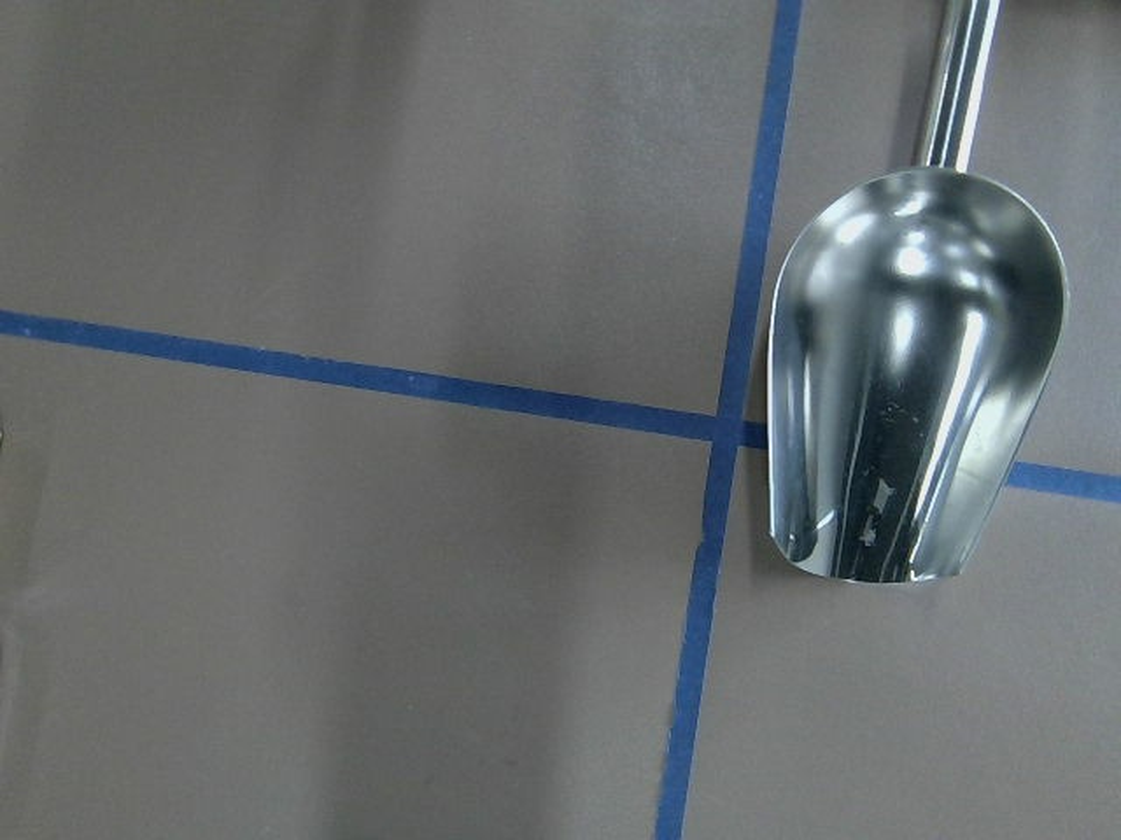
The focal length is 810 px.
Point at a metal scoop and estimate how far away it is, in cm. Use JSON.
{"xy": [911, 403], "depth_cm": 28.5}
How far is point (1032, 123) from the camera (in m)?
0.32
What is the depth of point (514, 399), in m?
0.32
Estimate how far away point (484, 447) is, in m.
0.32
